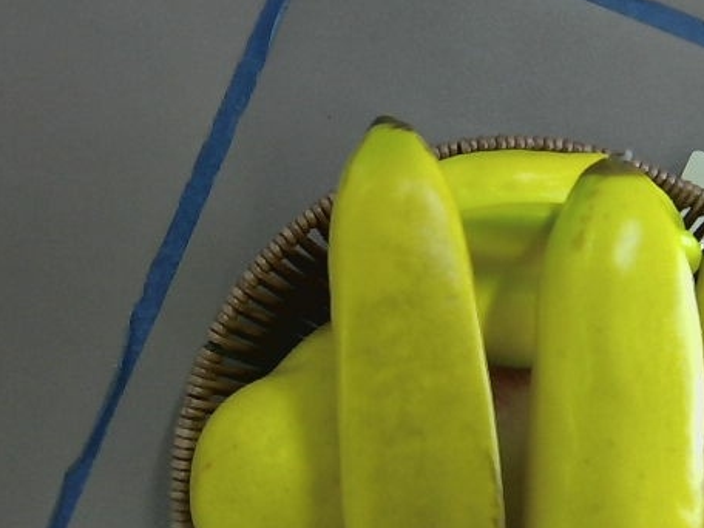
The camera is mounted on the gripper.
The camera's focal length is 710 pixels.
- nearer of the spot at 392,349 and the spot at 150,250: The spot at 392,349
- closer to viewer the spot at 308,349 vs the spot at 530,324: The spot at 530,324
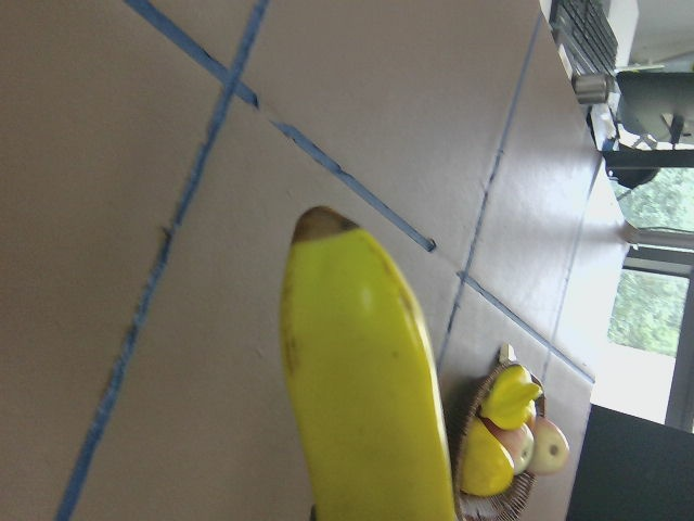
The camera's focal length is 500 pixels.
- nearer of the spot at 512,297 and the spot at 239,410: The spot at 239,410
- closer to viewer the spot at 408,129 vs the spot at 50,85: The spot at 50,85
